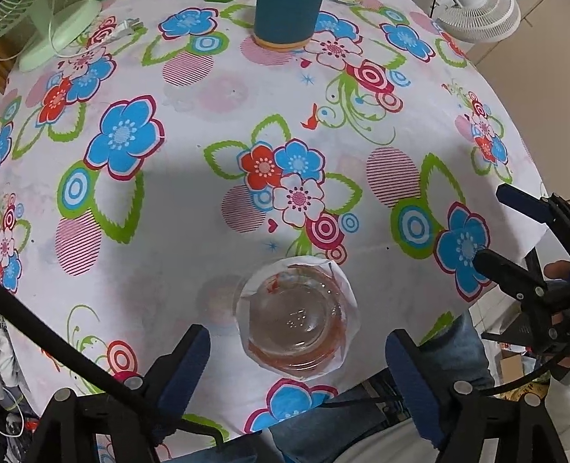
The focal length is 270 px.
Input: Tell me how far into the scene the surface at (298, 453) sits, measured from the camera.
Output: about 32.6 cm
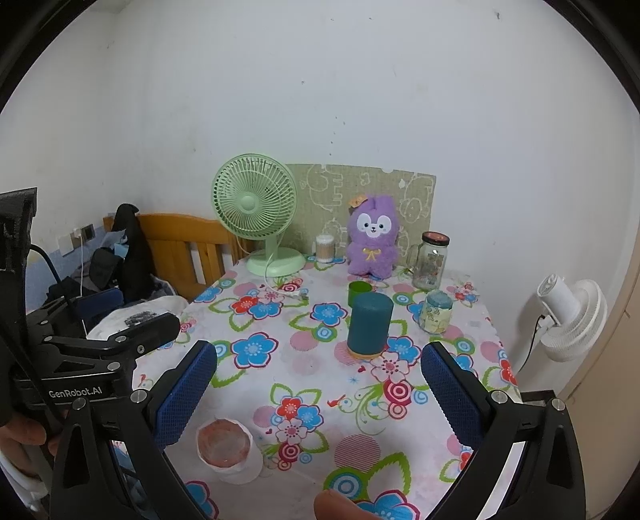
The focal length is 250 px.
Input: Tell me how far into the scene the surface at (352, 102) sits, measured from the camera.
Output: about 55.2 cm
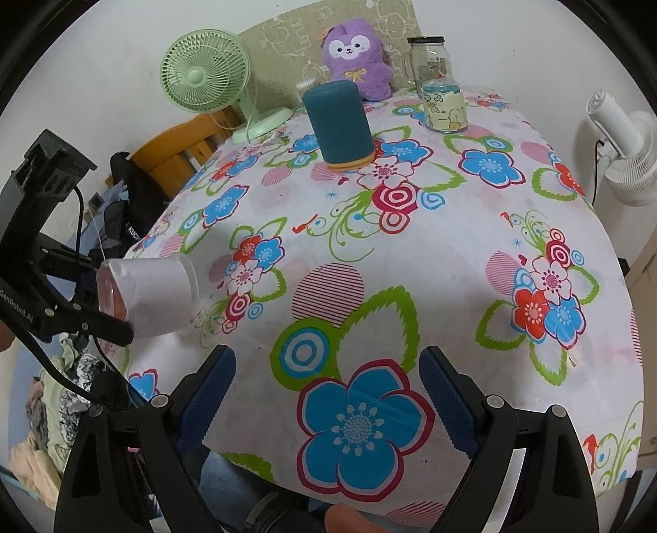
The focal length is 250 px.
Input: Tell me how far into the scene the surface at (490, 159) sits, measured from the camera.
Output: about 23.0 cm
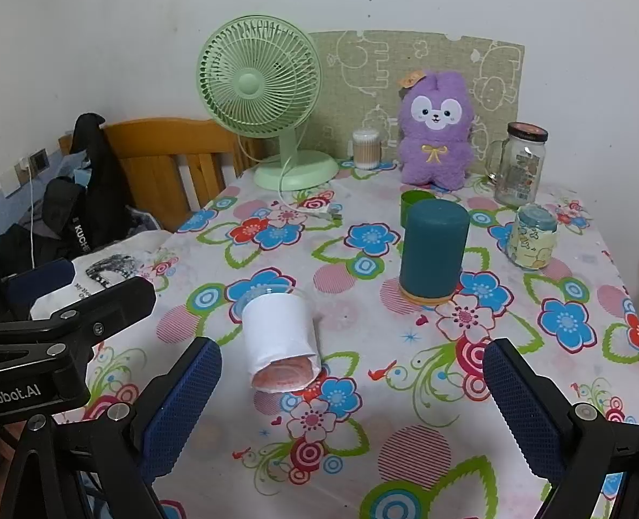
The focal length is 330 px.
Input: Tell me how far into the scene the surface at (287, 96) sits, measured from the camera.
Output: about 47.3 cm
